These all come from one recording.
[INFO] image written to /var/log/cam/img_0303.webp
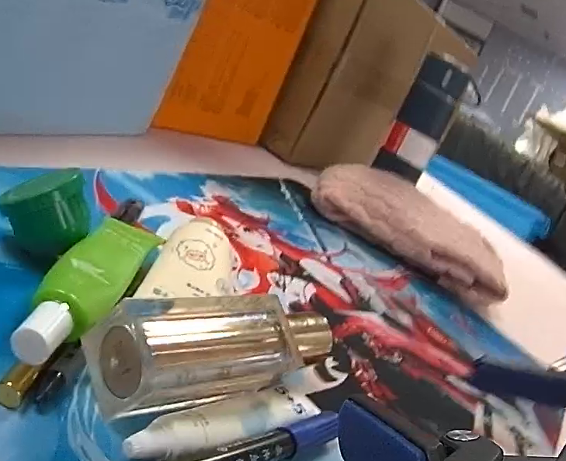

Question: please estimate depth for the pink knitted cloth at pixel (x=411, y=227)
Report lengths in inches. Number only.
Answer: 22.8

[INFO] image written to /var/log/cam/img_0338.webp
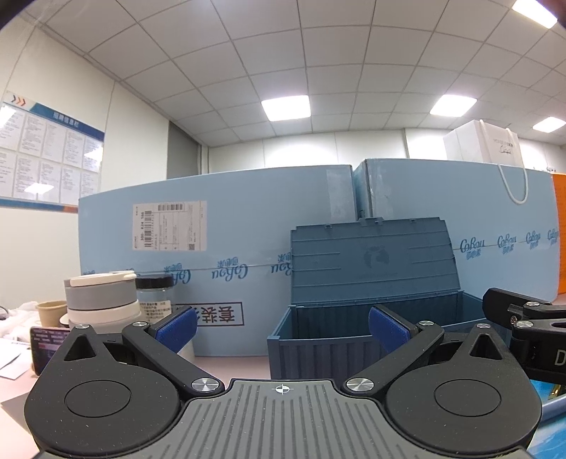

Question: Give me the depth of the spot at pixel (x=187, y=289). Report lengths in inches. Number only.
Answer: 14.4

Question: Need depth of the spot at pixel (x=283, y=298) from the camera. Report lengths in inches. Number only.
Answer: 14.4

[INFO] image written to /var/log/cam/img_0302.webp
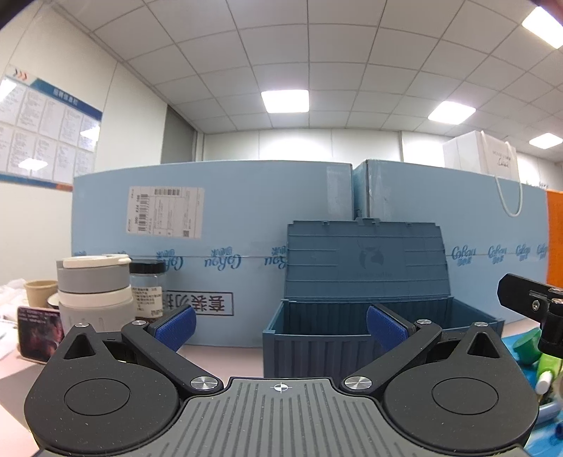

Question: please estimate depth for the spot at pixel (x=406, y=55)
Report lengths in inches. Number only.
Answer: 72.4

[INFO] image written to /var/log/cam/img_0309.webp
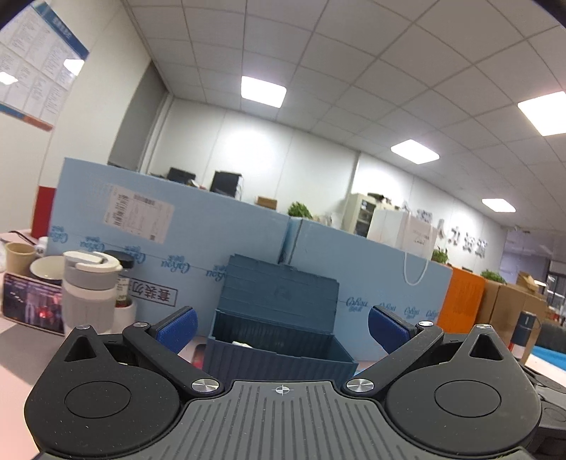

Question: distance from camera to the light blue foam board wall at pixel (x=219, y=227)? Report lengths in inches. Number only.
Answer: 18.2

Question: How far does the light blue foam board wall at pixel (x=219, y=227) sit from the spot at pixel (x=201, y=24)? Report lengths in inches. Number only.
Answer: 97.7

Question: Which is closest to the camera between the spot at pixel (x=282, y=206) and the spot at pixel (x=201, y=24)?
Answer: spot at pixel (x=201, y=24)

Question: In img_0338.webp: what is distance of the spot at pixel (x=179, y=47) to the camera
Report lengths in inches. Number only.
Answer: 65.7

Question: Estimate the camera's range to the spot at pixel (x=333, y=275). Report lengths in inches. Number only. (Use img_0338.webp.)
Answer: 11.5

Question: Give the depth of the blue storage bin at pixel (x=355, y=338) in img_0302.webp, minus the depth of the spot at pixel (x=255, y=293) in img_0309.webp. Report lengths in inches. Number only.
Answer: -9.9

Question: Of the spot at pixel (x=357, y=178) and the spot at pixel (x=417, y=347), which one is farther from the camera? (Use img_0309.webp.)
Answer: spot at pixel (x=357, y=178)

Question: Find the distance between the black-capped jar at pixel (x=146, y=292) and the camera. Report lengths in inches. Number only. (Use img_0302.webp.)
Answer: 11.2

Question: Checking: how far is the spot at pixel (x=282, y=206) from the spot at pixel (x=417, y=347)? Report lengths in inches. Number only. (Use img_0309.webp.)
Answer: 159.3

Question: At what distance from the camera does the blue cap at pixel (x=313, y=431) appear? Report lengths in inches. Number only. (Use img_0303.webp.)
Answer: 9.8

